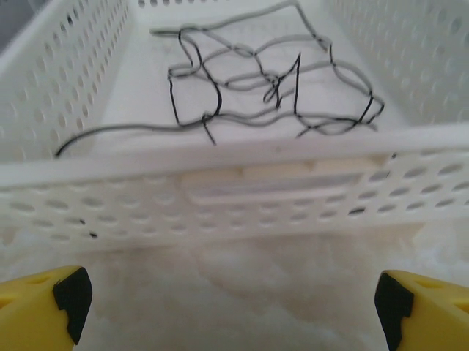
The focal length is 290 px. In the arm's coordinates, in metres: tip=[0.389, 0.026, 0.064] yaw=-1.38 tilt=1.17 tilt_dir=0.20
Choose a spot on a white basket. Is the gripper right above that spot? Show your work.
White basket: at (220, 211)
Where the gripper would land: (234, 326)
Offset right in the image ≈ -0.005 m
Offset up in the image ≈ 0.037 m
Image right, in the arm's axes = (cos(yaw), sin(yaw)) = (cos(-1.38), sin(-1.38)) = (0.190, -0.982)
Image up, in the arm's axes = (-sin(yaw), cos(yaw)) = (0.982, 0.190)
Move = offset right × image right + offset up × image up = -0.005 × (0.190, -0.982) + 0.037 × (0.982, 0.190) = (0.035, 0.012) m
Target = tip + move = (0.389, 0.026) + (0.035, 0.012) = (0.424, 0.038) m
Length of the move = √(0.035² + 0.012²) = 0.037 m
Lined up (within 0.02 m)? 0.037 ≥ 0.02, so no
